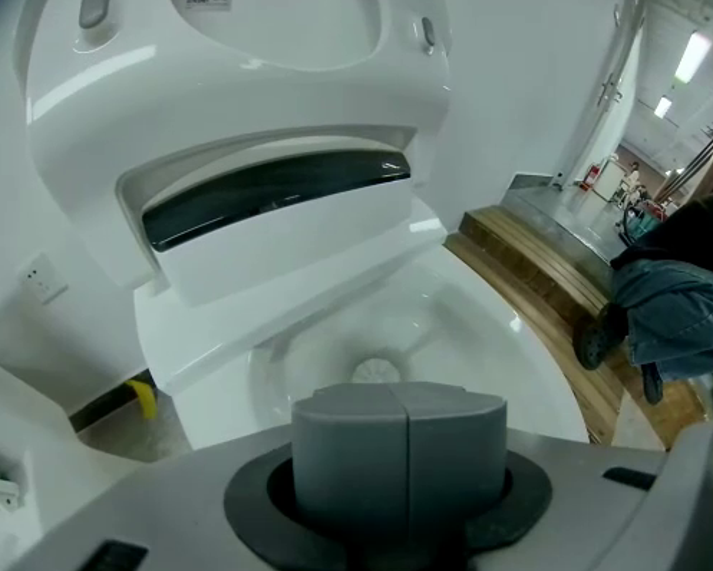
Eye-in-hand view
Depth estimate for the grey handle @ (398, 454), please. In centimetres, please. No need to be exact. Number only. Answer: 5
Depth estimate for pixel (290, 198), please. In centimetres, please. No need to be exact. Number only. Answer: 19
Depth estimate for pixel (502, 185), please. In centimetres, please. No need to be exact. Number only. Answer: 91
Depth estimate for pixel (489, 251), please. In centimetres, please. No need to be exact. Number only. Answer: 85
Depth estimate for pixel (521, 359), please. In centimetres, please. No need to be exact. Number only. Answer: 21
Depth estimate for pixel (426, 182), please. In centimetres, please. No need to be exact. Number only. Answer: 30
